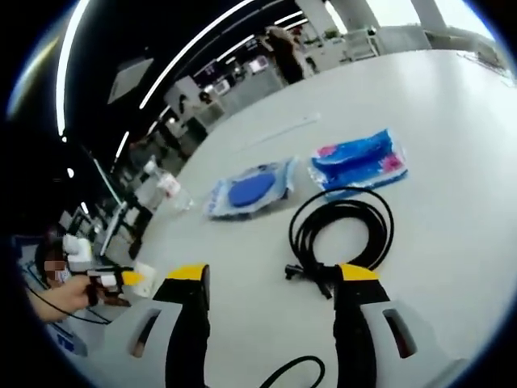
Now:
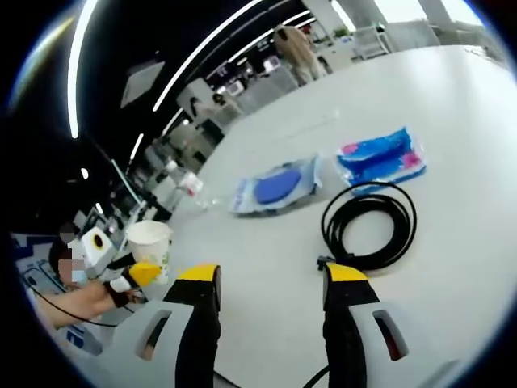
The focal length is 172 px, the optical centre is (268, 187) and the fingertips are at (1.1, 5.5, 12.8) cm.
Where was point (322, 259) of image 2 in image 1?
[291, 267]
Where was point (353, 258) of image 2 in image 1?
[322, 268]
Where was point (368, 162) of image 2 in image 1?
[345, 166]
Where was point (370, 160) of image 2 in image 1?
[346, 163]
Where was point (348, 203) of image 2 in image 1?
[320, 208]
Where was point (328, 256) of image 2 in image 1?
[296, 265]
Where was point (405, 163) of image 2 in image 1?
[384, 167]
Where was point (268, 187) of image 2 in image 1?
[242, 190]
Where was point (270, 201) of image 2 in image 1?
[242, 205]
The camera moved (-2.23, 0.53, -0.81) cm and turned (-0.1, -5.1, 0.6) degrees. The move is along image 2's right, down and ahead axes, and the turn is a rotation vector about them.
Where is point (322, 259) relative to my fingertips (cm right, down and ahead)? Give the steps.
Match in image 1: (291, 267)
Lens distortion: too large to triangulate
Depth ≈ 17.7 cm
Right of the camera ≈ 6.2 cm
Down from the camera ≈ 8.2 cm
From the fingertips = (right, down, depth) - fingertips = (6.2, 8.2, 17.7) - (1.1, 5.5, 12.8) = (5.1, 2.7, 4.9) cm
Is that point where the fingertips would close? no
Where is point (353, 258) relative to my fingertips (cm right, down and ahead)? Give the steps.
Match in image 1: (322, 268)
Lens distortion: too large to triangulate
Depth ≈ 15.4 cm
Right of the camera ≈ 9.0 cm
Down from the camera ≈ 7.5 cm
From the fingertips = (right, down, depth) - fingertips = (9.0, 7.5, 15.4) - (1.1, 5.5, 12.8) = (7.9, 2.0, 2.6) cm
Is that point where the fingertips would close? no
